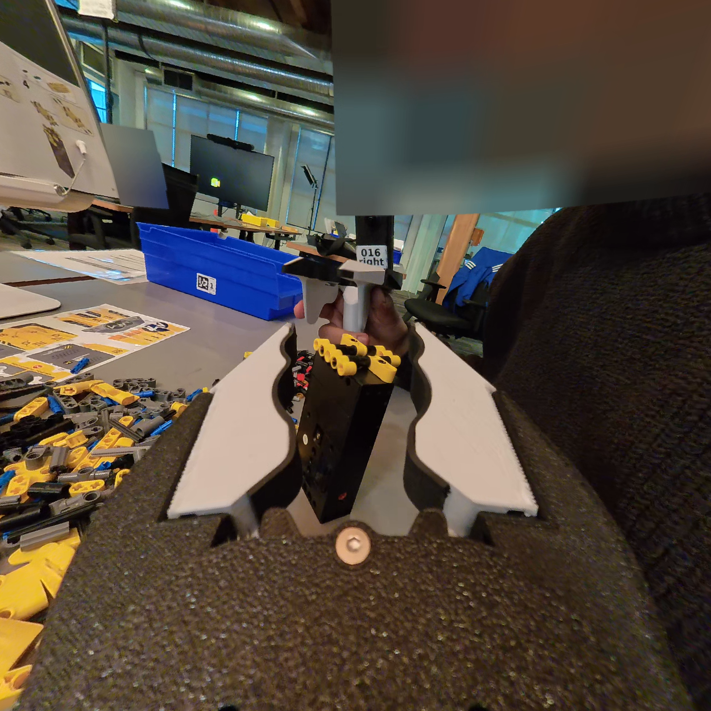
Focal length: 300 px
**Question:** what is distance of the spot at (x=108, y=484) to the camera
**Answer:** 16.6 cm

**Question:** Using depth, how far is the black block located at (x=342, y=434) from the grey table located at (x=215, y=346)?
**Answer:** 29.0 cm

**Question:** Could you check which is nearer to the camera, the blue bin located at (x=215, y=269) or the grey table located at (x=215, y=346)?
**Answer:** The grey table

